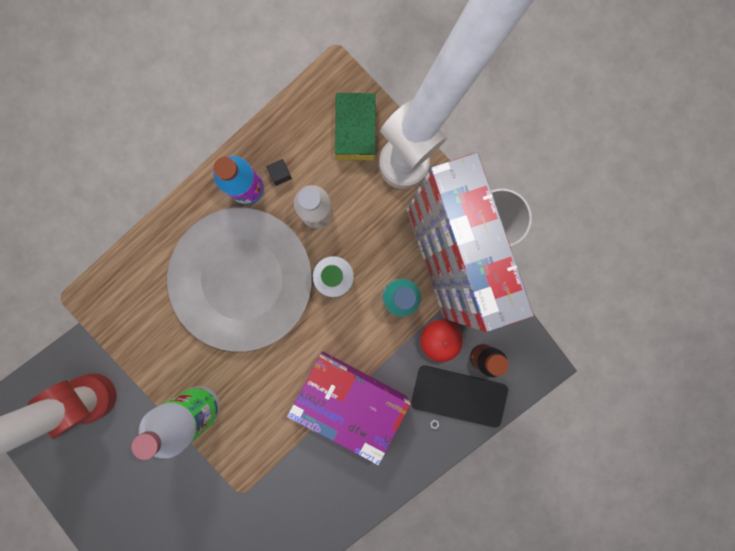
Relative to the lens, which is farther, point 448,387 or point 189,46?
point 189,46

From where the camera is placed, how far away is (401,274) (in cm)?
83.4

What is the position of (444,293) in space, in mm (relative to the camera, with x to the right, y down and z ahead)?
(108, 25, 740)

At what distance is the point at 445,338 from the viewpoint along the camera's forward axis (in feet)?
2.541

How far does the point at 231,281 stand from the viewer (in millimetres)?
826

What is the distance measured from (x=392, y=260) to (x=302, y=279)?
0.146 m

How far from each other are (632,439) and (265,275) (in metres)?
1.347

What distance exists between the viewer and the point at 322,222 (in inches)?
30.93

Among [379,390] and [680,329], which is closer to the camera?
[379,390]

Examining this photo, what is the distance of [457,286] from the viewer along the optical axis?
62.7 centimetres

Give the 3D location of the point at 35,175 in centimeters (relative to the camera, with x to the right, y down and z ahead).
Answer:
(-101.9, -30.6, 160.7)

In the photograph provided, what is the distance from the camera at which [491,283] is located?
54.8 cm

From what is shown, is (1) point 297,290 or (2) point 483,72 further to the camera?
(2) point 483,72

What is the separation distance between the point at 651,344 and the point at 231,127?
57.57 inches

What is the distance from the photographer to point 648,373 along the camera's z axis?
161.6cm

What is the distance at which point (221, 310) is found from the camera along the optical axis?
2.704 ft

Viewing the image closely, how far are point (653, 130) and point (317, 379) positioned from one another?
143.9cm
